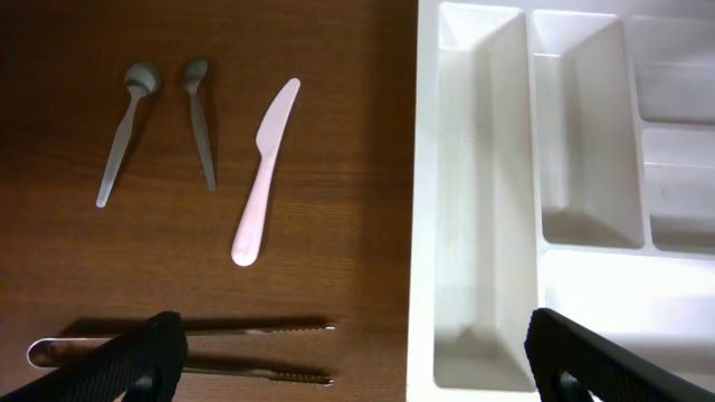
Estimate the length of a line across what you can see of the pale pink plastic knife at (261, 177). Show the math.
Physical size ≈ 16.4 cm
Edges: (239, 265), (284, 86)
Size in the image = sqrt((284 - 239)^2 + (265 - 86)^2) = 185 px
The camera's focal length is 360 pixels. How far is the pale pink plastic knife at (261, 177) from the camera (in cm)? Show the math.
Depth = focal length * physical size / size in the image = 360 * 16.4 / 185 = 31.9 cm
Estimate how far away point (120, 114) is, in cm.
32.4
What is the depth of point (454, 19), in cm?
30.8
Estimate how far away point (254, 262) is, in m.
0.299
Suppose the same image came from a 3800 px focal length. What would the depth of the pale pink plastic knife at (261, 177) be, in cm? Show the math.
Depth = focal length * physical size / size in the image = 3800 * 16.4 / 185 = 336.9 cm
